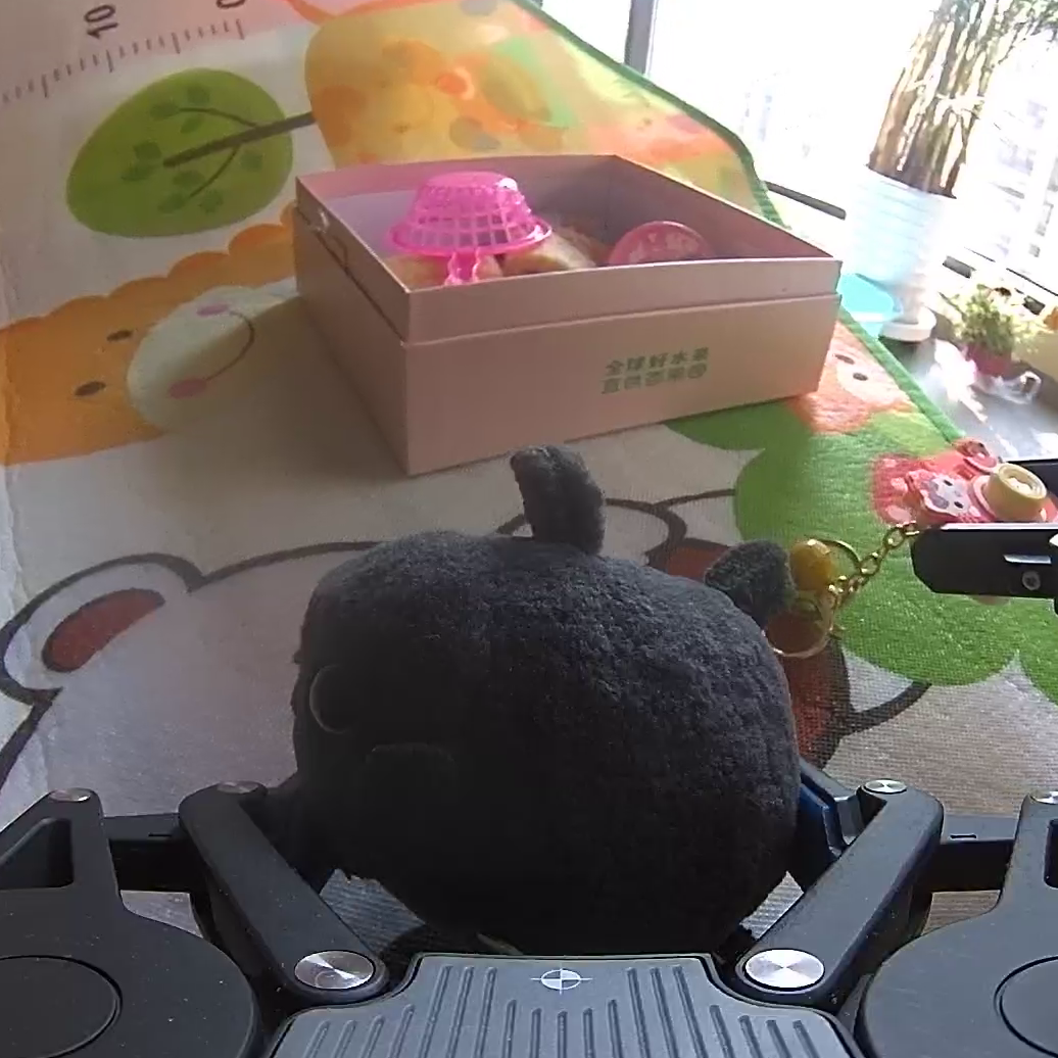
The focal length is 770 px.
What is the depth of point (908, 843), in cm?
8.1
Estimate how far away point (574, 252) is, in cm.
35.8
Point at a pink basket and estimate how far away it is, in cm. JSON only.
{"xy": [462, 213], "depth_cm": 33.1}
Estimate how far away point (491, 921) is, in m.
0.09
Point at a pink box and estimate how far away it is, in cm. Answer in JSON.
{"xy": [479, 370], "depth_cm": 24.8}
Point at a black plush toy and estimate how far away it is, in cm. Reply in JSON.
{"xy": [546, 738], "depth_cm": 9.2}
